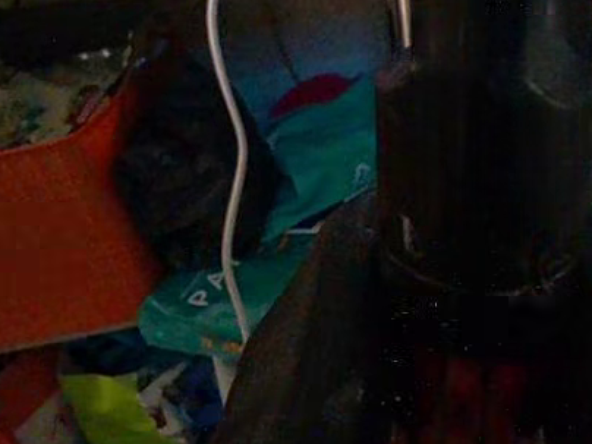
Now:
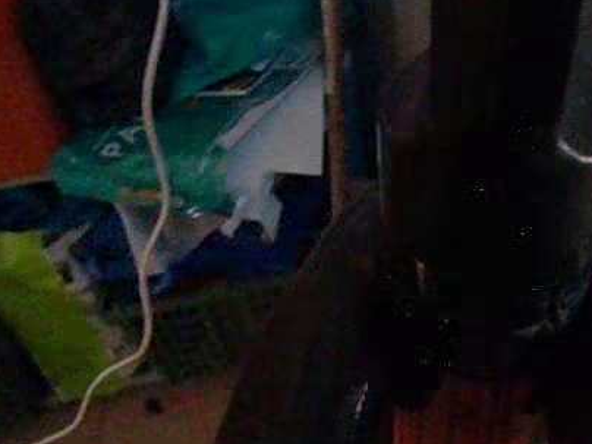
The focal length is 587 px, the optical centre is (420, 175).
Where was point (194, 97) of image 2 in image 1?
[285, 235]
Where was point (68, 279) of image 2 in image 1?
[161, 423]
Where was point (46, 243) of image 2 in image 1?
[140, 387]
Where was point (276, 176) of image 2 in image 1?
hidden
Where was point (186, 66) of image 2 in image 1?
[280, 203]
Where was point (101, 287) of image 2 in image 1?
[193, 433]
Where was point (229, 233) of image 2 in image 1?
hidden
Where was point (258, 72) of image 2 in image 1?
hidden
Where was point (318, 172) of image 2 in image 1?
hidden
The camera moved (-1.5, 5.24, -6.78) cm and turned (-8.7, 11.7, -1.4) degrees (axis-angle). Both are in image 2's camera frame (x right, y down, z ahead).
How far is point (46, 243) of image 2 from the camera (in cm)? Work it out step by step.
In image 1: (140, 387)
Lens distortion: small
Without the rotation = (140, 387) rotated by (8.7, -11.7, 1.4) degrees = (-13, 302)
Parallax in x = -13 - 46 = -59 px
Pixels from centre = -13 - 420 = -433 px
Depth = (focal length · move right - pixels from centre · move ahead) / parallax = (587 · (-1.5) - (-433) · (-6.78)) / (-59) = (-880.5 - 2935.74) / (-59) = -3816.24 / (-59) = 64.7 cm
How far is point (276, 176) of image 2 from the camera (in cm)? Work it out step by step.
In image 1: hidden, so can't triangulate
Depth by eye ≈ 60.8 cm
